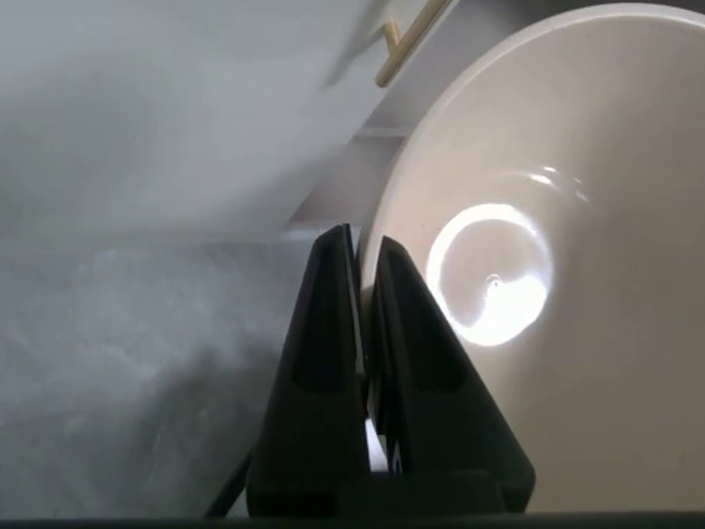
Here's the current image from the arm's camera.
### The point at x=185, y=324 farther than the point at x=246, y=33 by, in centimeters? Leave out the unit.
46.6

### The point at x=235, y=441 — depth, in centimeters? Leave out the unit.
77.0

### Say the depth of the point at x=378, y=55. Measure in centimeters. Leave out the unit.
36.0

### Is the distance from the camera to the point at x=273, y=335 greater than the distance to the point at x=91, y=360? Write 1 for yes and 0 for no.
1

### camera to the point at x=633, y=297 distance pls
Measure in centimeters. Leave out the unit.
17.8

